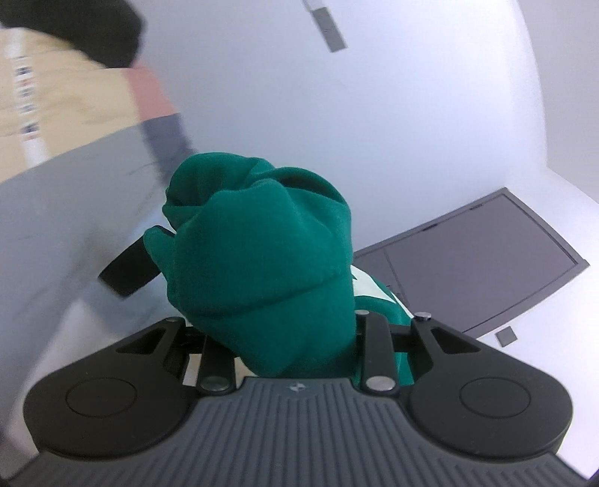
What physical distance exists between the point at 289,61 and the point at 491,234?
1684mm

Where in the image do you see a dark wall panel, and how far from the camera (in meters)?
(479, 259), 1.556 meters

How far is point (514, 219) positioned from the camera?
1615 mm

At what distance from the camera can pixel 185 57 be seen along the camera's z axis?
116.1 cm

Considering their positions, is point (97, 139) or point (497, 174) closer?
point (97, 139)

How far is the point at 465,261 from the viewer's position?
1592 millimetres

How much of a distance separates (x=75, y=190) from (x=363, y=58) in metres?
1.48

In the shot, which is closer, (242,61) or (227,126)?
(242,61)

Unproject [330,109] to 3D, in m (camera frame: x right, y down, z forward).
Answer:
(0.159, -0.738, 1.427)

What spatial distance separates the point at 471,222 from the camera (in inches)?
69.25

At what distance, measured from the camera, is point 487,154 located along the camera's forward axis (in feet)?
5.31

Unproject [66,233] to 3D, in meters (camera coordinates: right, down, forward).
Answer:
(-0.278, -0.012, 0.245)

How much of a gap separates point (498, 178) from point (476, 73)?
85.3 centimetres

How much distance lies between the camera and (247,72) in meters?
1.26

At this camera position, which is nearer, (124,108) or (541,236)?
(124,108)

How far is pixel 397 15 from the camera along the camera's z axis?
1076mm

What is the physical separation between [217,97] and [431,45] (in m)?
1.25

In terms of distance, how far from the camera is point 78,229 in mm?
266

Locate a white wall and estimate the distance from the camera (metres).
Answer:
(393, 112), 1.448 metres

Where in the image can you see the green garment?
(262, 255)
